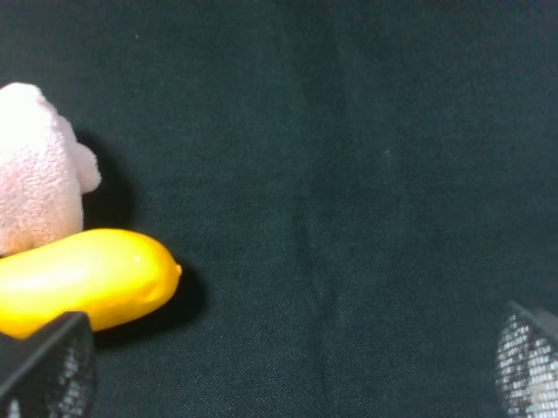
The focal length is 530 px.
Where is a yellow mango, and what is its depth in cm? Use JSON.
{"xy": [115, 274], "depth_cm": 31.7}
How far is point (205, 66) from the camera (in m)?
0.449
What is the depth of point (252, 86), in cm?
44.5
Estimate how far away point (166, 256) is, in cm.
34.1
